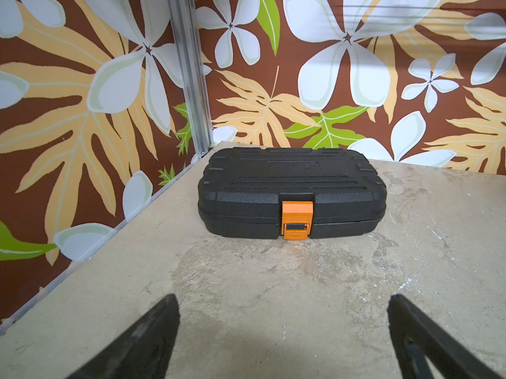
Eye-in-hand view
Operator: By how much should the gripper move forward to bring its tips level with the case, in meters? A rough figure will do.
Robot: The remaining forward travel before the fingers are even with the case is 0.18 metres.
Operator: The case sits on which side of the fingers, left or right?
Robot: Aligning the TCP with the case requires a shift to the left.
